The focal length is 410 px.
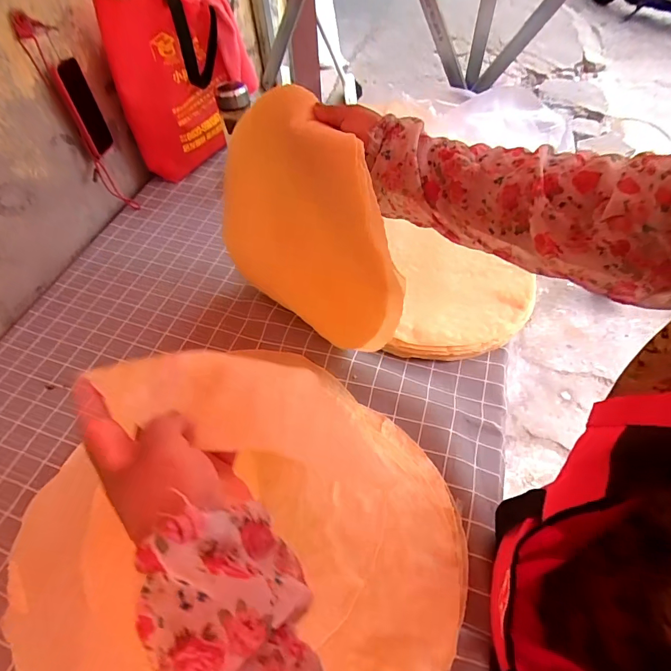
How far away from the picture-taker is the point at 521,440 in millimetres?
1282

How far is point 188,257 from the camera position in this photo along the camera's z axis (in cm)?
78.5

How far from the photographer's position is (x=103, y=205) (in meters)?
0.844

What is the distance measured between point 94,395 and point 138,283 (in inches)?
20.98

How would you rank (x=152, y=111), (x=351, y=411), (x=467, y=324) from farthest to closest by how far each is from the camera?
1. (x=152, y=111)
2. (x=467, y=324)
3. (x=351, y=411)

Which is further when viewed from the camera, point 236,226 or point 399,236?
point 399,236

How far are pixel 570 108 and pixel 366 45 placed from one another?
1.181 m

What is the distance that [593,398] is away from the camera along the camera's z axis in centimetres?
135.8

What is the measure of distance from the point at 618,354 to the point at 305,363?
130.7 cm

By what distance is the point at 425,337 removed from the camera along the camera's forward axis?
60.8cm

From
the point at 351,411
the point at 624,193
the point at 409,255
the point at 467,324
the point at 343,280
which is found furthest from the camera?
the point at 409,255

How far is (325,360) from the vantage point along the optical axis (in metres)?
0.619

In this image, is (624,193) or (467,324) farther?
(467,324)

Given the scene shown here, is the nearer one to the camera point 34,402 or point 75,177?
point 34,402

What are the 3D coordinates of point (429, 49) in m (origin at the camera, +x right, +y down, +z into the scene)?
(0.524, -1.596, 2.277)

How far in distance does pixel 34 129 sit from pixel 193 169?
306 millimetres

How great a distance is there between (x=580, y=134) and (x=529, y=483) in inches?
71.64

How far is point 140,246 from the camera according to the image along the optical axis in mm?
810

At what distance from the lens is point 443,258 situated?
718 mm

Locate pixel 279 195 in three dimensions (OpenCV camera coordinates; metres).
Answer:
(-0.074, -0.187, 0.544)

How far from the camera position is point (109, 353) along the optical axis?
663 millimetres

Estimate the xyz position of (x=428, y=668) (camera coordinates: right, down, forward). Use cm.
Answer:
(9.2, 33.0, 40.4)

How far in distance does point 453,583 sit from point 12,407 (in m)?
0.650
